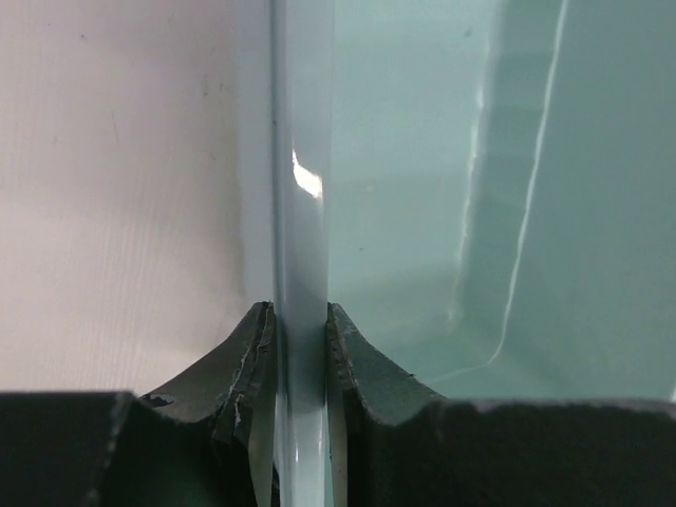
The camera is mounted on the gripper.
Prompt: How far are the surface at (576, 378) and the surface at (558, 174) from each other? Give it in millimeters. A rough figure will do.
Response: approx. 119 millimetres

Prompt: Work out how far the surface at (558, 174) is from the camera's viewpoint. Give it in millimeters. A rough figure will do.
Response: approx. 272 millimetres

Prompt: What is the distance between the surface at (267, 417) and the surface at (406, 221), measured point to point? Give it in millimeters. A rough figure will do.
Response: approx. 221 millimetres

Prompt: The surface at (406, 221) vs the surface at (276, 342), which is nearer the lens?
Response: the surface at (276, 342)

